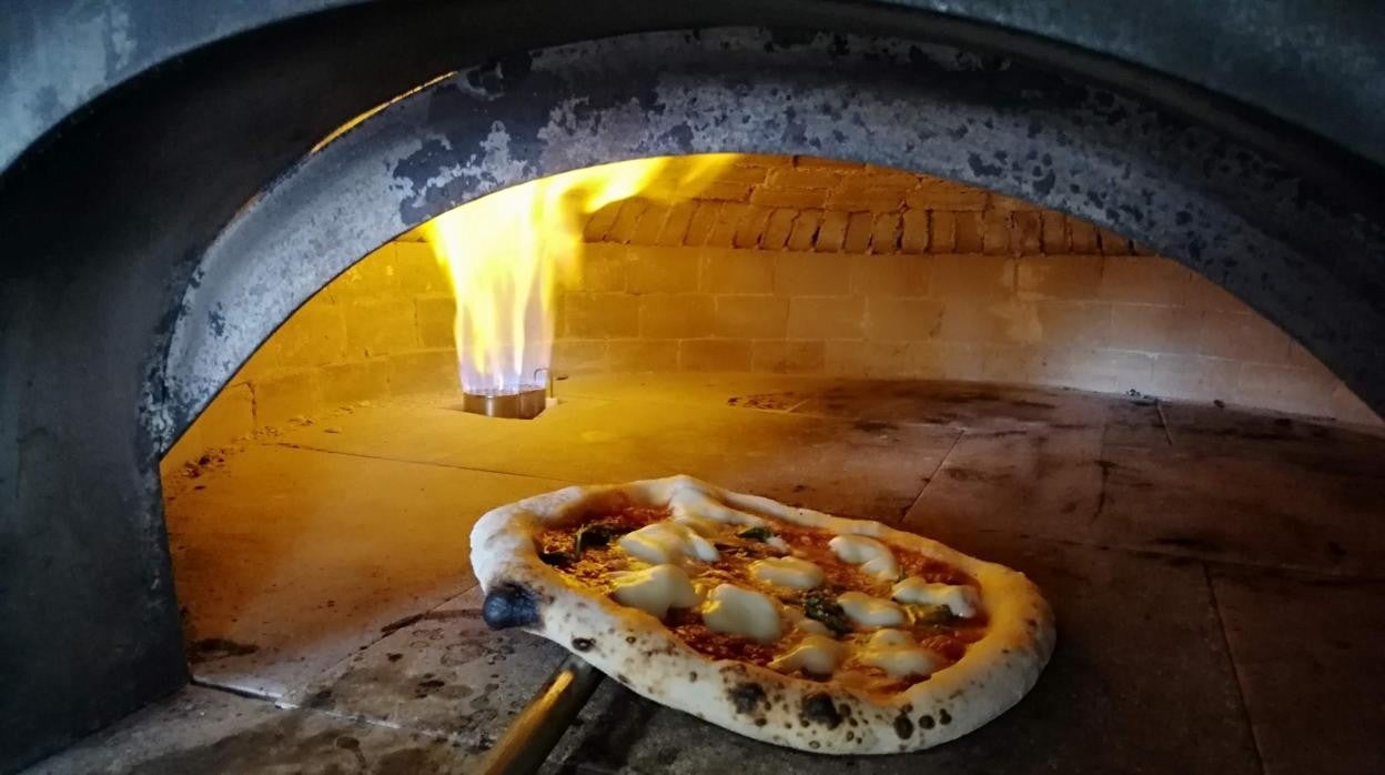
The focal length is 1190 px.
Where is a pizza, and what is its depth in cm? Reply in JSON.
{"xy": [766, 614], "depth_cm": 62.2}
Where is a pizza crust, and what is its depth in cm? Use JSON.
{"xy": [758, 685], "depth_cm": 56.1}
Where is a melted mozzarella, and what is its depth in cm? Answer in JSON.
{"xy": [668, 544], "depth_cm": 68.4}
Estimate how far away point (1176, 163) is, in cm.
52.8
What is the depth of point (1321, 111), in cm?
38.6
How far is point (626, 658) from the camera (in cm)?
57.8
